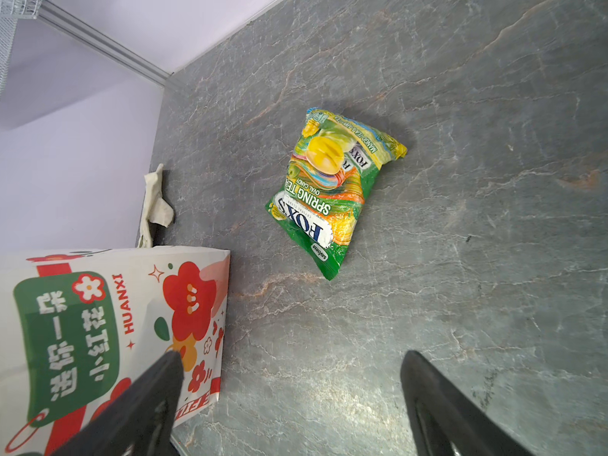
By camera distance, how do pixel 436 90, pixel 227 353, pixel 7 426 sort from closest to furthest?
pixel 7 426, pixel 436 90, pixel 227 353

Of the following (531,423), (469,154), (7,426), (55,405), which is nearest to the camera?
(7,426)

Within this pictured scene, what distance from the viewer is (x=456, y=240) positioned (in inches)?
8.94

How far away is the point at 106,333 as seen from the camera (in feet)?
0.662

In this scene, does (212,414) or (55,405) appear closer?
(55,405)

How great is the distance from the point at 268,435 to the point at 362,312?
19.5 centimetres

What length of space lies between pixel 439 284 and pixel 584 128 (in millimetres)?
143

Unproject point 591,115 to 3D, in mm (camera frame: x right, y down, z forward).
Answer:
(201, -74, 189)

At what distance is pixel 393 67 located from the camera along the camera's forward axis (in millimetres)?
282

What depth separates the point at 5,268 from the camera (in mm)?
163

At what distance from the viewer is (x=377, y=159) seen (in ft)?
0.789

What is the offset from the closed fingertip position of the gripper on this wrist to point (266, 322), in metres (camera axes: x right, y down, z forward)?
(-0.044, 0.069, 0.247)

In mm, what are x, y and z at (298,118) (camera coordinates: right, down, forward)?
(-9, -145, 358)

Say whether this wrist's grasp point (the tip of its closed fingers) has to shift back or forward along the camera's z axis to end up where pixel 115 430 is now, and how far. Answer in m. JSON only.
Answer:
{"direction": "back", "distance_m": 0.036}

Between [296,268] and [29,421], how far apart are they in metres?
0.244

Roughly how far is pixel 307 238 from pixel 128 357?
0.642ft

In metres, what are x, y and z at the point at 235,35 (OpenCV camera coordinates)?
(-0.139, -0.361, 0.494)

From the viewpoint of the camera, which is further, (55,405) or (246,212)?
(246,212)

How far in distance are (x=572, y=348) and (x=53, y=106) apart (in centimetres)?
90.5

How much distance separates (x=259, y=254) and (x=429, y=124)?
254mm

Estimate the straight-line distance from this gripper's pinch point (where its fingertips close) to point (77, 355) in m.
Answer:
0.184

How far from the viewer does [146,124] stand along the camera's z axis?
2.295 feet

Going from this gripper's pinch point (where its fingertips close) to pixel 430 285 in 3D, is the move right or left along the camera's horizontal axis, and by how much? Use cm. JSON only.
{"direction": "right", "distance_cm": 11.7}

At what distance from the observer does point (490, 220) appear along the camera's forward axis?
8.46 inches

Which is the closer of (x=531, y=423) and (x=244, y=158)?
(x=531, y=423)

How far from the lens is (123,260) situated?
0.778ft

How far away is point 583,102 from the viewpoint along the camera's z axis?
0.627 feet
